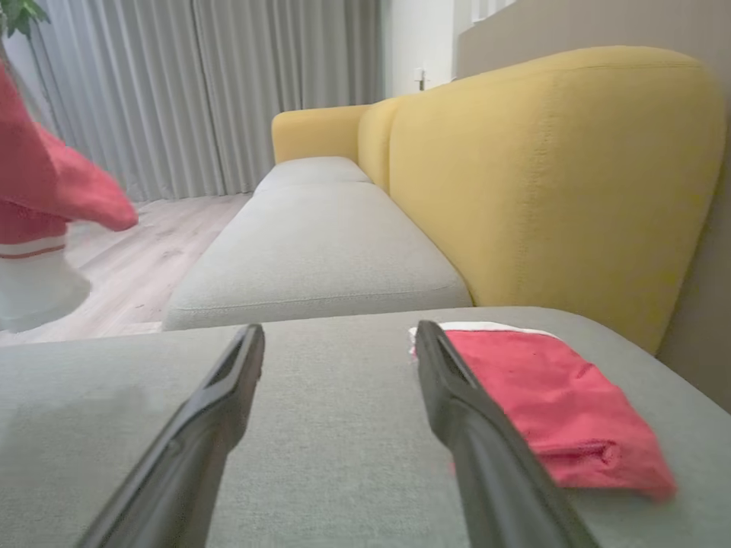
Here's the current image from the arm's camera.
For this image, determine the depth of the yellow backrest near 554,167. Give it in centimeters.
Roughly 55 cm from the viewpoint.
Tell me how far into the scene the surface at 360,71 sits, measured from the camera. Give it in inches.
137 in from the camera.
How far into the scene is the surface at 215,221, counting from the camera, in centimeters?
Its depth is about 264 cm.
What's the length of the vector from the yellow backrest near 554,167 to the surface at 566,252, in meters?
About 0.13 m, straight-line.
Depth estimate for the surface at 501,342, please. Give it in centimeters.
Roughly 34 cm from the viewpoint.
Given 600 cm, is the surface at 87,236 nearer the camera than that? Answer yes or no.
Yes.
